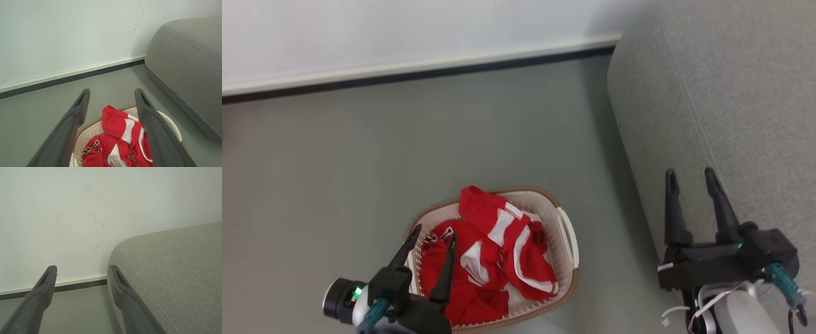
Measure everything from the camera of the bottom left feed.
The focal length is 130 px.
<question>Taking 46 cm as the threshold, is pixel (175, 195) beyond it from the camera?</question>
<answer>yes</answer>
<question>If I'm looking through this camera, how far away is pixel (147, 197)? Give it in centimetres. Reply in plain English.</question>
<answer>I'd say 58.8 cm.</answer>
<question>Of the two, the seat located at (183, 279) and pixel (152, 219), which is closest to the camera? Reply in plain English.</question>
<answer>That's the seat located at (183, 279).</answer>
<question>Check whether the distance from the camera to pixel (101, 217) is below 20 cm.</question>
<answer>no</answer>
<question>Tell me the distance between the camera and pixel (11, 280). Give it in centimetres. Reply in plain English.</question>
<answer>I'd estimate 58.7 cm.</answer>
<question>What's the range from the camera to pixel (144, 194)? Give it in centimetres. Reply in plain English.</question>
<answer>It's about 58.0 cm away.</answer>
